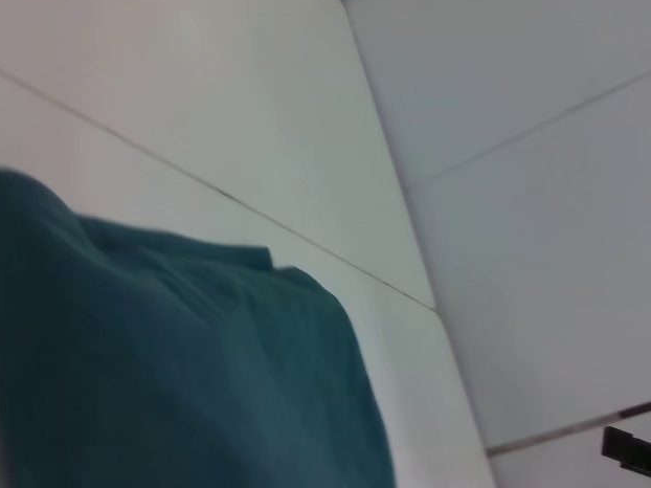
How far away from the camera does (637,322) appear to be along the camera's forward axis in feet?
2.395

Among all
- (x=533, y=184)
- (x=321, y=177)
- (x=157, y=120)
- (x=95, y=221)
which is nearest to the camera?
(x=95, y=221)

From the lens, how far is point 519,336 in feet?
2.618

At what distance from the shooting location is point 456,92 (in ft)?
3.041

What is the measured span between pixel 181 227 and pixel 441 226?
21.90 inches

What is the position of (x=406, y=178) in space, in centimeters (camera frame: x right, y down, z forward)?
(11.9, -9.6, 94.1)

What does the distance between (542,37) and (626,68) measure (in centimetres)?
12.3

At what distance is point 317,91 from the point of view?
0.769m

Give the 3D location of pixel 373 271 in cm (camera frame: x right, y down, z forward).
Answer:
(5.1, 3.0, 68.1)

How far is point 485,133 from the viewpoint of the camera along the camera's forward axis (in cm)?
88.7

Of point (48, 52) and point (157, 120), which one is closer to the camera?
point (48, 52)

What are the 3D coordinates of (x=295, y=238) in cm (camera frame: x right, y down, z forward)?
(-2.5, -0.5, 54.0)

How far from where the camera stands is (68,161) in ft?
1.090

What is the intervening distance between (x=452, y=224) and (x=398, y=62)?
0.284 metres

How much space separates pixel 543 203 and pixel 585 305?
13.9cm

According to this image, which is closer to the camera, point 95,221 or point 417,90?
point 95,221

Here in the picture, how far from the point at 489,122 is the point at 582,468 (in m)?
0.456

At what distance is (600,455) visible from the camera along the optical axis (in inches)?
28.32

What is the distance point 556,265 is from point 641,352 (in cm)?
13.6

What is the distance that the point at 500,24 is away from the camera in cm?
90.9

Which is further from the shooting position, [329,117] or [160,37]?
[329,117]

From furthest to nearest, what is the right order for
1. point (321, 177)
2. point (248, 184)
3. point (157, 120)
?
point (321, 177) > point (248, 184) > point (157, 120)

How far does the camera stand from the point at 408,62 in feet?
3.224
